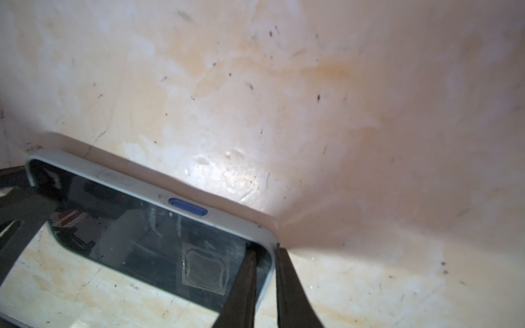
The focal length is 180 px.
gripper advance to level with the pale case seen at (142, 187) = 21 mm.
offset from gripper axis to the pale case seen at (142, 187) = Left by 65 mm; up by 31 mm.
